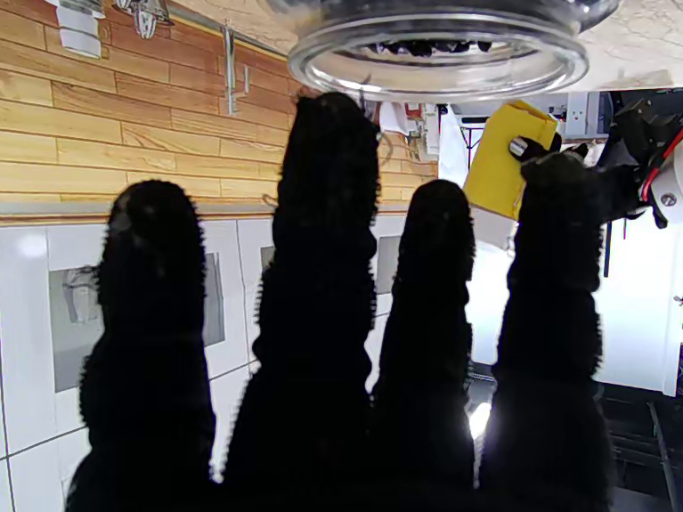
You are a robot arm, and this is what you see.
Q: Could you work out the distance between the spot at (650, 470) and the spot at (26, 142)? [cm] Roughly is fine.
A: 404 cm
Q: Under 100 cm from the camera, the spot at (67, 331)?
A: yes
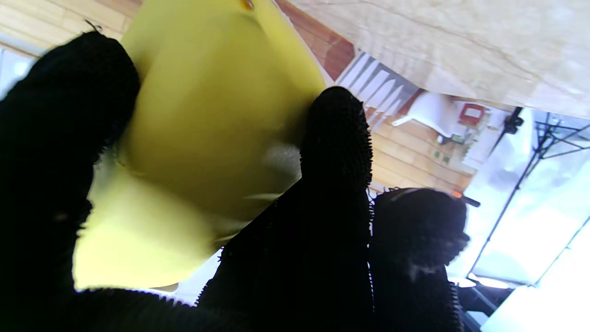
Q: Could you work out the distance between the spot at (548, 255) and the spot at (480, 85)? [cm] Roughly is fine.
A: 328 cm
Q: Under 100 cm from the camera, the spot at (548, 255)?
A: no
